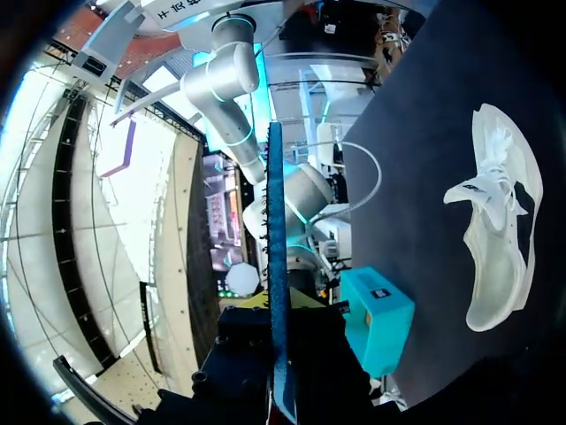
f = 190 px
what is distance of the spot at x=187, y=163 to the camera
about 557.0 centimeters
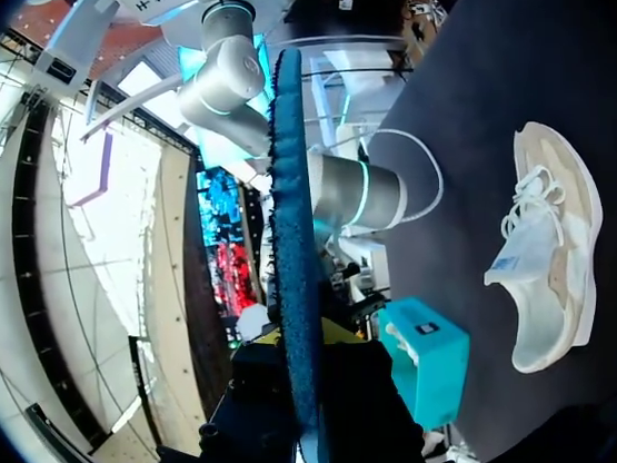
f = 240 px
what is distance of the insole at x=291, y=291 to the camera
about 5.6 centimeters
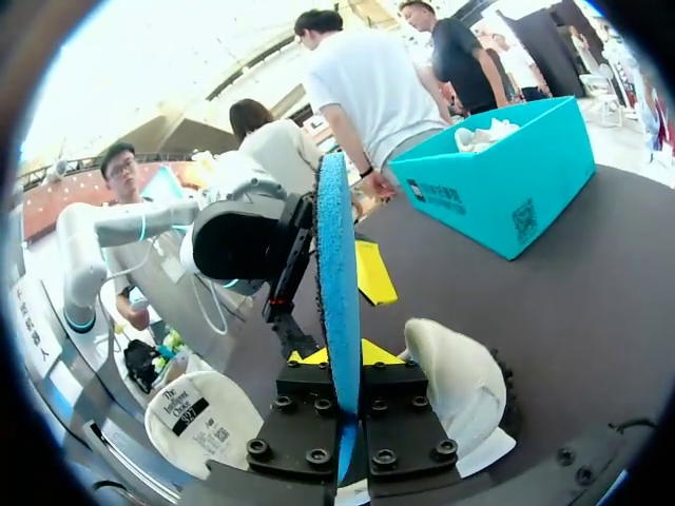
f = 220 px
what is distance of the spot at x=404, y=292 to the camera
about 32.2 centimeters
